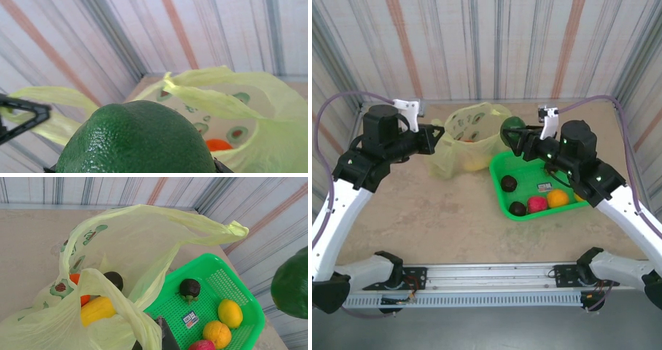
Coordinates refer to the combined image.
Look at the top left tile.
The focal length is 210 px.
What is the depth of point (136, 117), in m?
0.079
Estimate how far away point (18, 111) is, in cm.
23.7
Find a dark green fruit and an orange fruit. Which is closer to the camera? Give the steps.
Dark green fruit: pixel (137, 166), depth ≈ 6.5 cm
Orange fruit: pixel (218, 144), depth ≈ 44.7 cm
Depths: 6.5 < 44.7
Closer: dark green fruit
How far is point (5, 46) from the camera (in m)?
0.627
